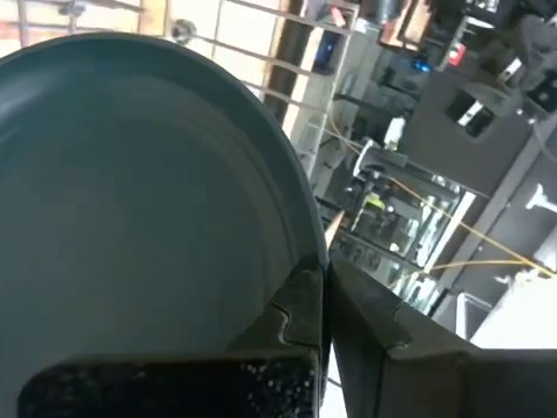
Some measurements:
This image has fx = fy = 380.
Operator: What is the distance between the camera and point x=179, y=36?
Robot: That's 0.380 metres.
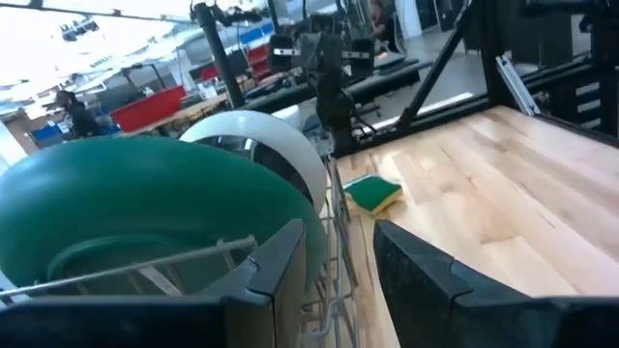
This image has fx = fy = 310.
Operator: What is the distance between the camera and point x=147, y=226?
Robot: That's 0.173 metres.
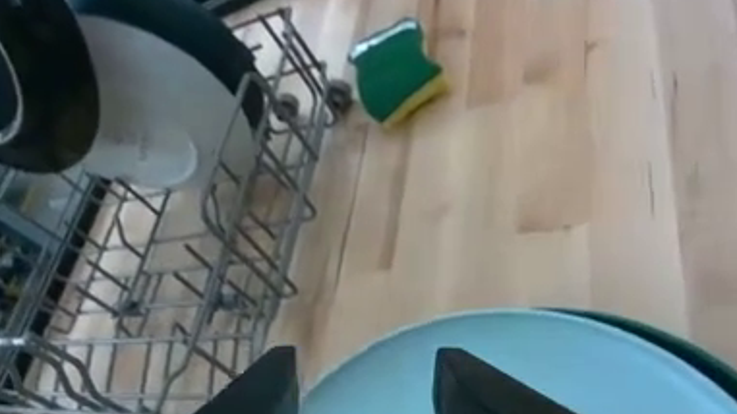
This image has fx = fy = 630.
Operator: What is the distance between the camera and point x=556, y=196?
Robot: That's 0.413 metres.
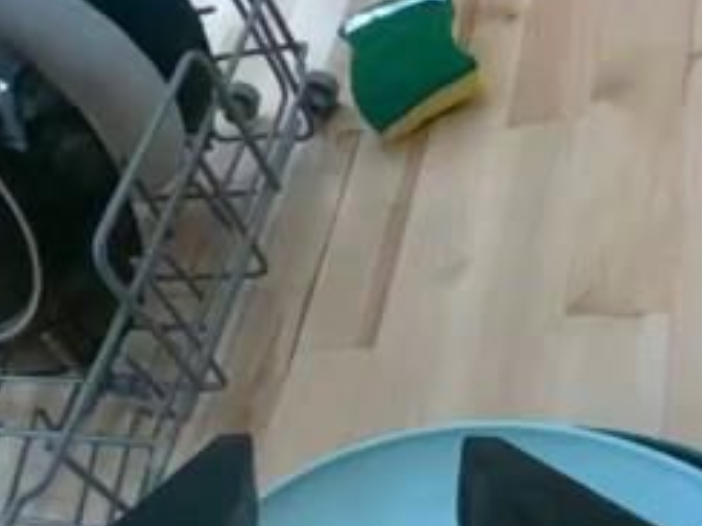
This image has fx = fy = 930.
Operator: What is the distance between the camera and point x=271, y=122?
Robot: That's 0.574 metres.
